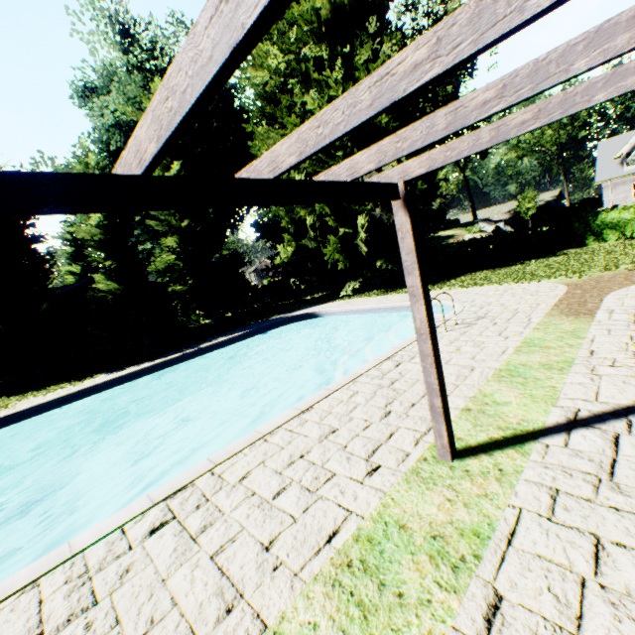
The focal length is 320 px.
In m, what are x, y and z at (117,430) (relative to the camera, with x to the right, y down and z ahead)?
(-7.72, 4.35, 12.27)

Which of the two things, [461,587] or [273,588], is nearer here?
[461,587]

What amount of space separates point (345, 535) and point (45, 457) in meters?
12.7

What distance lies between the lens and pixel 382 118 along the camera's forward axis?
18.0m

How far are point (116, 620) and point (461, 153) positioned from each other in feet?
15.7

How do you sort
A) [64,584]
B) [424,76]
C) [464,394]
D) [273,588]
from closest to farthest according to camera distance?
[424,76], [273,588], [64,584], [464,394]

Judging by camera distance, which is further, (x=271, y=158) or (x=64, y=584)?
(x=64, y=584)

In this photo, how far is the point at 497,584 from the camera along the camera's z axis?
222cm

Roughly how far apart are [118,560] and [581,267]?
1658 cm

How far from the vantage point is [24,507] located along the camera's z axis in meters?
9.66

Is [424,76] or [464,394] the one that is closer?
[424,76]

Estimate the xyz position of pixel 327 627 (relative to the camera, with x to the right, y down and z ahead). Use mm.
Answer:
(72, 2146, 2197)

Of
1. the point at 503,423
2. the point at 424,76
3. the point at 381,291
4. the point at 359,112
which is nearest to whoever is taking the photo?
the point at 424,76

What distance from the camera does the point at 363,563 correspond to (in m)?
2.60

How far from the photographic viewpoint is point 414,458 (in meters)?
3.72

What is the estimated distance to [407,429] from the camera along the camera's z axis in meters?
4.36

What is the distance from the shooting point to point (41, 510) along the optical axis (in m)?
9.26

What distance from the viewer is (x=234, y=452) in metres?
4.69

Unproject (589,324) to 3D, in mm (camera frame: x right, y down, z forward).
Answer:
(5706, 156, 6652)

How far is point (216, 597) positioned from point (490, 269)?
19511 mm

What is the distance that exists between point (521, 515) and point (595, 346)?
14.5 feet

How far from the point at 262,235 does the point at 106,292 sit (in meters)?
10.2

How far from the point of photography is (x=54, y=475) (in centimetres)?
1095
